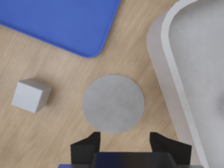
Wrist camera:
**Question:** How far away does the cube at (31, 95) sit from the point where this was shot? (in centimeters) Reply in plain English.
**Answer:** The cube at (31, 95) has a depth from the camera of 20.3 centimeters.

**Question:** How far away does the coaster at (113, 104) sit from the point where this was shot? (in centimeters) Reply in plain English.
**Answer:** The coaster at (113, 104) has a depth from the camera of 23.8 centimeters.

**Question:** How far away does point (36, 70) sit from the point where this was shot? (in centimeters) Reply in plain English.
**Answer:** Point (36, 70) has a depth from the camera of 23.2 centimeters.

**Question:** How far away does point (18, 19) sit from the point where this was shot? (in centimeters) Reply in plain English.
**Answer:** Point (18, 19) has a depth from the camera of 21.7 centimeters.

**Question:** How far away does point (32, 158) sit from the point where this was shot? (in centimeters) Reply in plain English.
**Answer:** Point (32, 158) has a depth from the camera of 25.6 centimeters.

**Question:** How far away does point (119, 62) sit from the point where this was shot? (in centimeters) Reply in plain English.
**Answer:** Point (119, 62) has a depth from the camera of 23.2 centimeters.

